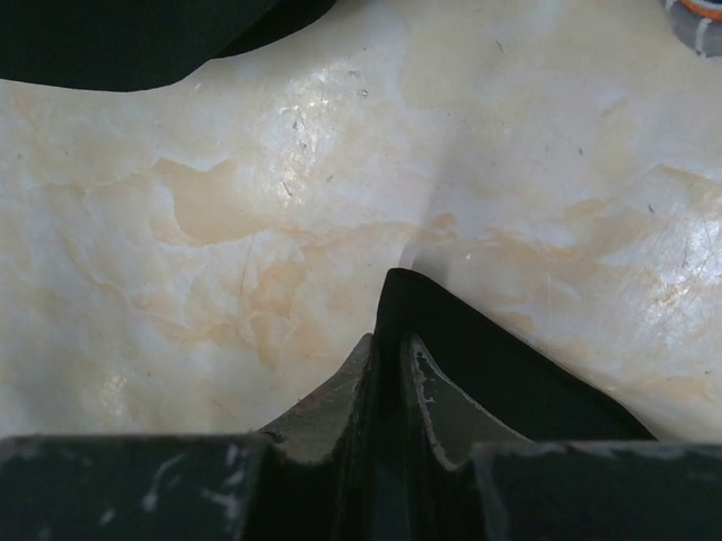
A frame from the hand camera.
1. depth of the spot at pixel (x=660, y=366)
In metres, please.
It's 0.131 metres away.
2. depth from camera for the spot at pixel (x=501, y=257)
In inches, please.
About 5.4 inches from the camera.
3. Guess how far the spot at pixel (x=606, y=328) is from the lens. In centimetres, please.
Around 13.3 centimetres.
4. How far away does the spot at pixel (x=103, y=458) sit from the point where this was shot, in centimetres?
About 3.4 centimetres.
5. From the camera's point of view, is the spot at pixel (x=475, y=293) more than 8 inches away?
No
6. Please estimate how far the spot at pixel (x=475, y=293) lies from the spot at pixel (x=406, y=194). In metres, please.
My estimate is 0.036 metres.
